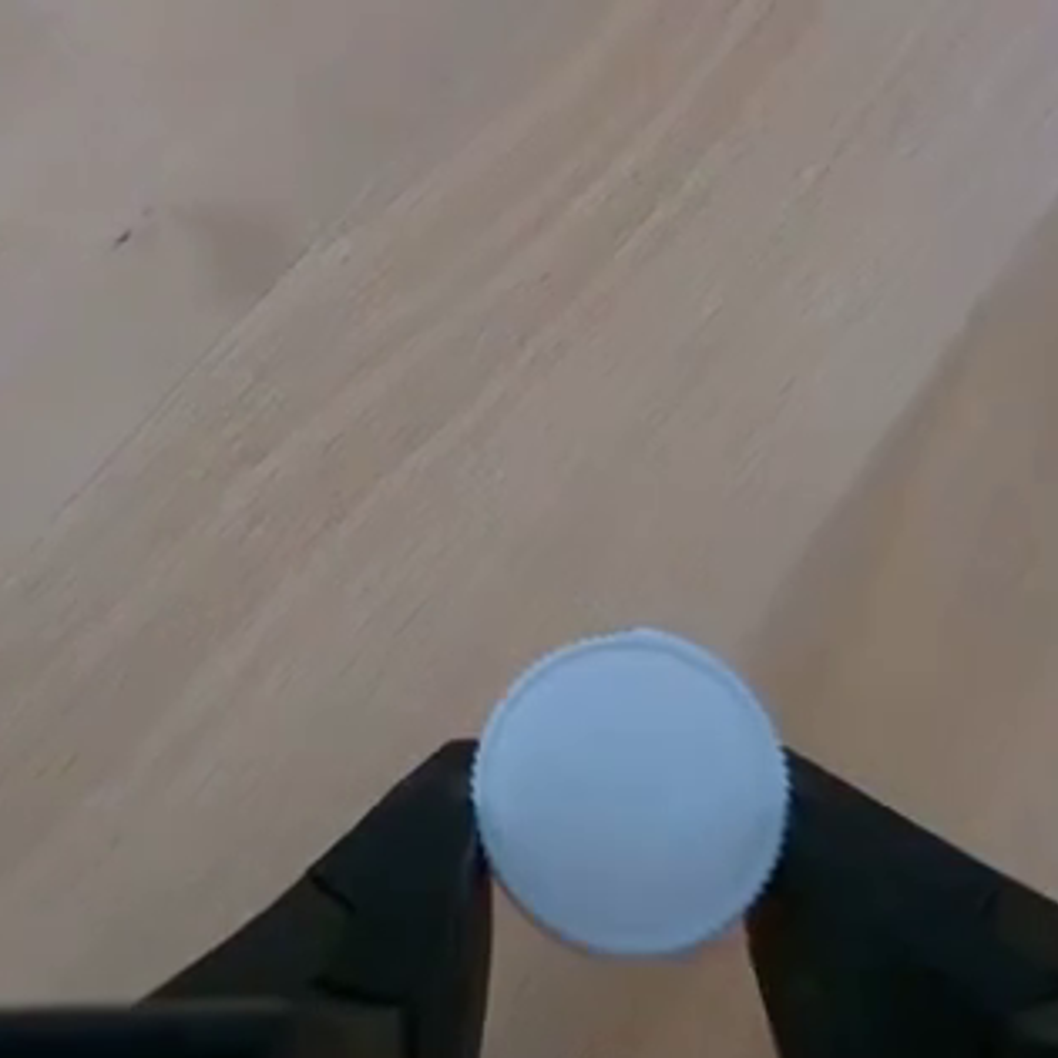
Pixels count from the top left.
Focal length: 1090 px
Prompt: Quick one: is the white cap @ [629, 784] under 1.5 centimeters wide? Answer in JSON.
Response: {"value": false}

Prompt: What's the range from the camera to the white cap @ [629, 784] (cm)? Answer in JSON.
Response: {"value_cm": 9.0}

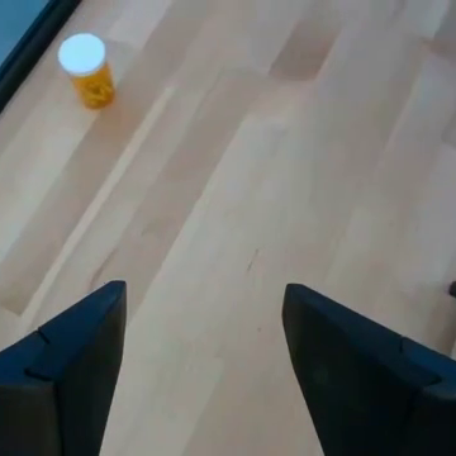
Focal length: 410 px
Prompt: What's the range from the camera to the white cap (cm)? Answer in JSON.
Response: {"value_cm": 39.1}

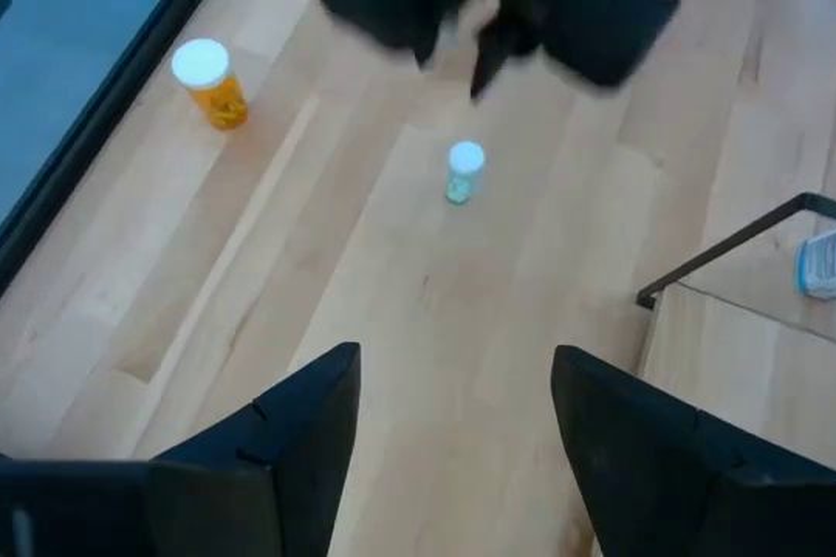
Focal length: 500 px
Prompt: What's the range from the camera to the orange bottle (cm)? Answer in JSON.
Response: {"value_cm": 40.0}

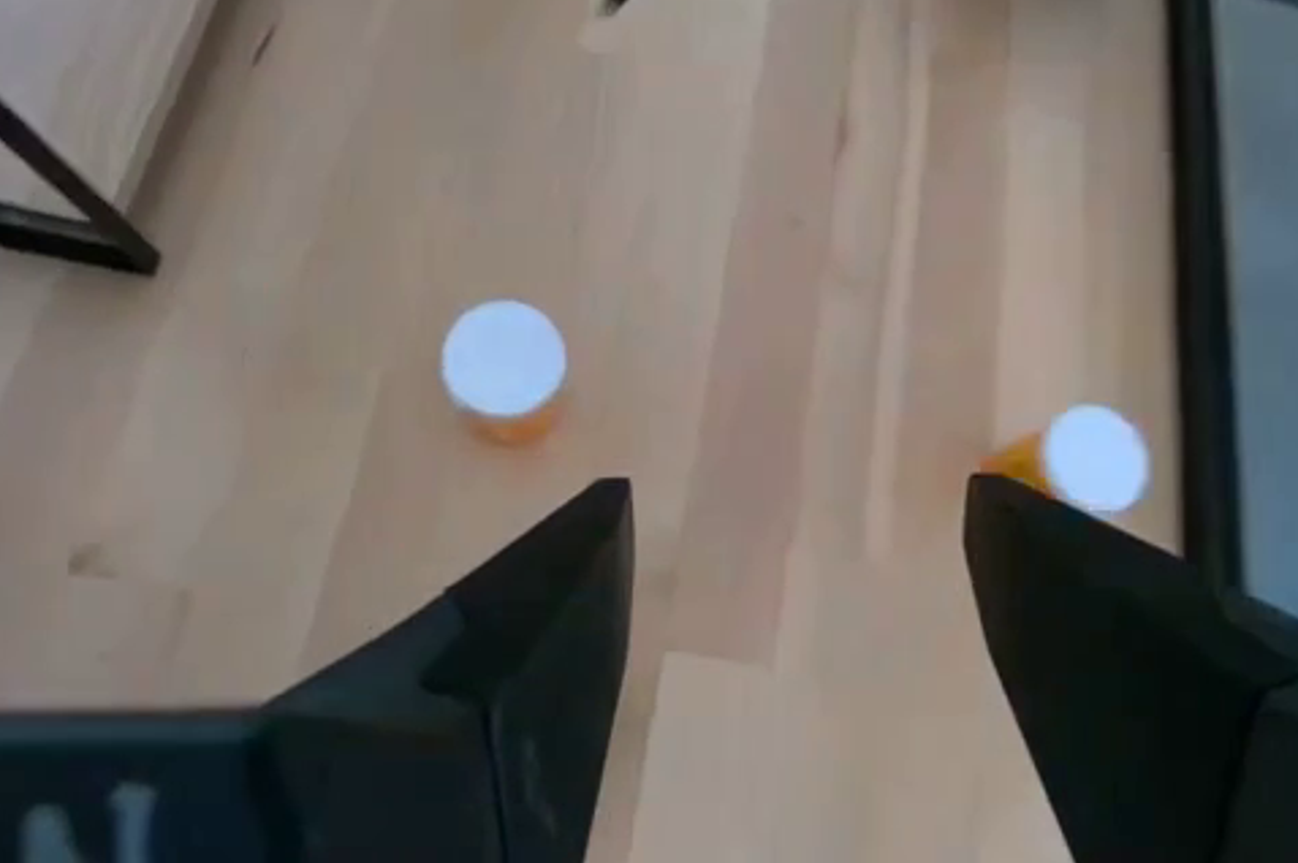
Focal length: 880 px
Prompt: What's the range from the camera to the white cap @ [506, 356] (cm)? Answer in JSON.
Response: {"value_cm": 32.6}

